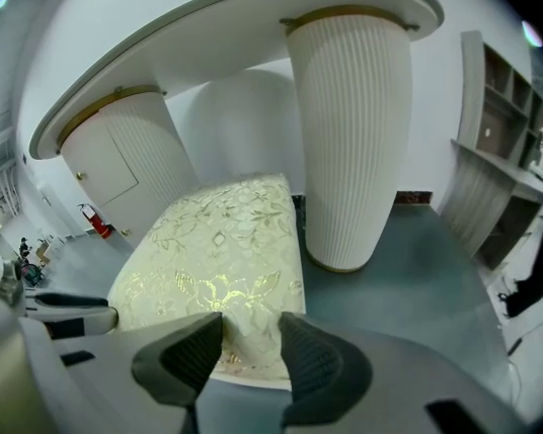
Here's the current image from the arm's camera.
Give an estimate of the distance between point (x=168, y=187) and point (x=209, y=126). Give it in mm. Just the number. 438
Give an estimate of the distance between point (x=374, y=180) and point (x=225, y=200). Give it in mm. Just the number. 360
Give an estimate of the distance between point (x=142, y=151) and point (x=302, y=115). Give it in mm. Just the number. 434
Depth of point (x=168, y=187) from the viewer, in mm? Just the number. 411
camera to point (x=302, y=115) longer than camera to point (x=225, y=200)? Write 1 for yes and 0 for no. 1
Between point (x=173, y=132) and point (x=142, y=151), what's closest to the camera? point (x=142, y=151)
